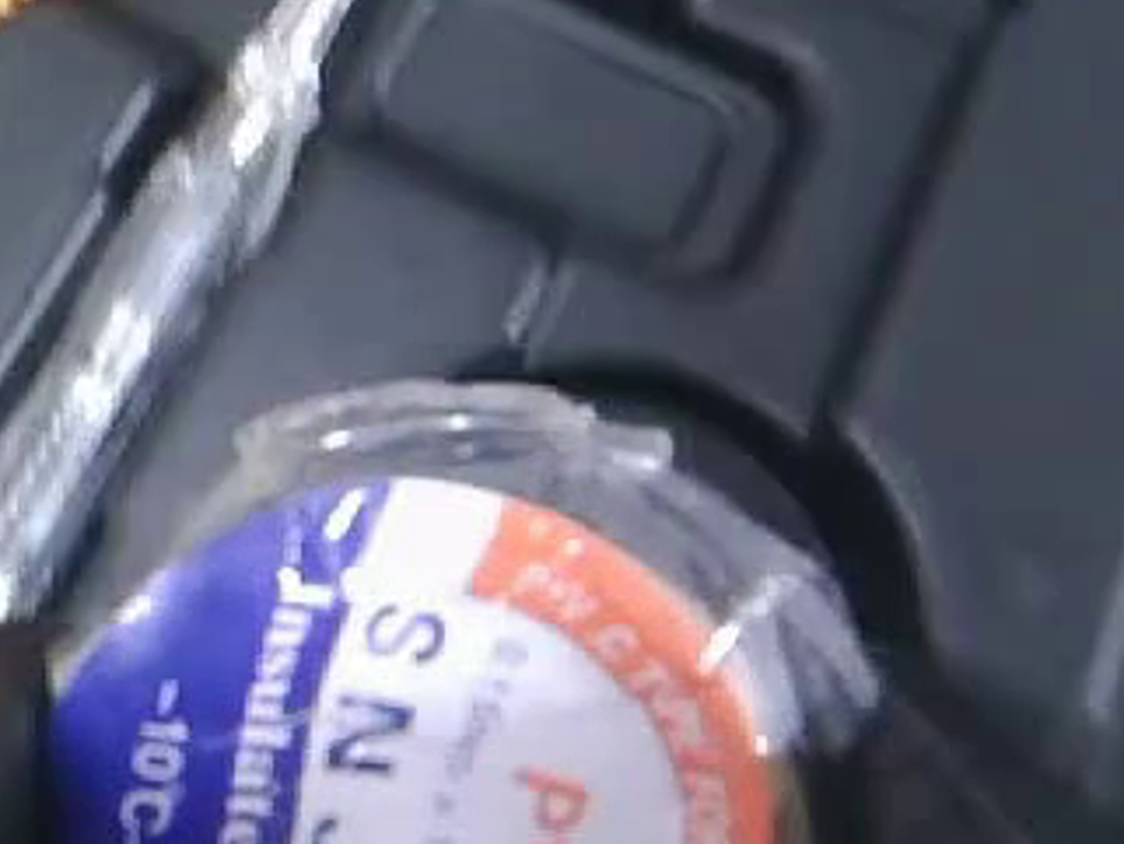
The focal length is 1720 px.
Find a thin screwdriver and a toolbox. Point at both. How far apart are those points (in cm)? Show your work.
Thin screwdriver: at (211, 204), depth ≈ 18.6 cm
Toolbox: at (933, 57), depth ≈ 20.0 cm
Difference across the image ≈ 8.4 cm
Depth difference = 20.0 − 18.6 = 1.4 cm
Total distance = √(difference across the image² + depth difference²) = √(8.4² + 1.4²) = 8.5 cm
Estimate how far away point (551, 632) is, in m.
0.101
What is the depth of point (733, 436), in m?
0.187
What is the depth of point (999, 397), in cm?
18.2
